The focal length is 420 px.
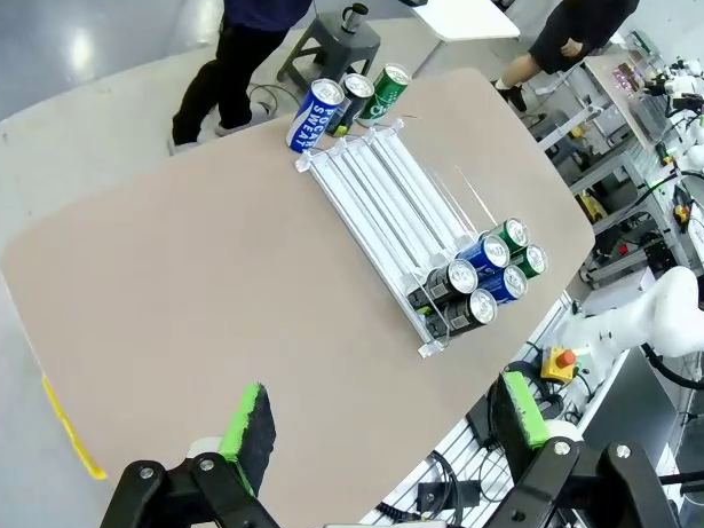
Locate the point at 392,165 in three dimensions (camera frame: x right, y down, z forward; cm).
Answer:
(7.4, -18.1, 74.7)

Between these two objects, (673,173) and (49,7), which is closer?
(49,7)

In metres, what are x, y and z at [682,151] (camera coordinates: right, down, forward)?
(2.104, -0.725, 1.968)

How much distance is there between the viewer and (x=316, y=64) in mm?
1827

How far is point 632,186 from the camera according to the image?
2.461 meters

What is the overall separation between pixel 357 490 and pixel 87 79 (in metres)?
1.895

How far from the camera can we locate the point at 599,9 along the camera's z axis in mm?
1647

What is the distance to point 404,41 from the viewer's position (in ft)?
8.107

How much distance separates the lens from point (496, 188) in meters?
0.874

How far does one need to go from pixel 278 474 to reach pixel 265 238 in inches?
13.06

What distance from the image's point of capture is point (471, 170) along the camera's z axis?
85.5 cm

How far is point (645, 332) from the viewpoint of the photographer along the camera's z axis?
78.9 cm

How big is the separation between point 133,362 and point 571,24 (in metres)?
2.504

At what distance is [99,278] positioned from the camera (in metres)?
0.476

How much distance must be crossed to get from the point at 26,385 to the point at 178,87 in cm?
137.1

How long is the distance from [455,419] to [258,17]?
41.90 inches

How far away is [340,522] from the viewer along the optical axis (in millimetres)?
494

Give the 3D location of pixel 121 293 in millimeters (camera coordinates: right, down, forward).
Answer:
(-300, 38, 484)

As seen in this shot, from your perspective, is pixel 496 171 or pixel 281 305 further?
pixel 496 171

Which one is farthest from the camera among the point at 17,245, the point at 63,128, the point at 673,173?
the point at 673,173

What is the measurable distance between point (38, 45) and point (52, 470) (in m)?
1.866

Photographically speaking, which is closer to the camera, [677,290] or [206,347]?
[206,347]

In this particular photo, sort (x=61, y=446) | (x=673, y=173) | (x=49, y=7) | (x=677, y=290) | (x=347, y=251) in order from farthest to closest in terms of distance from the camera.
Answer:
(x=673, y=173), (x=49, y=7), (x=61, y=446), (x=677, y=290), (x=347, y=251)
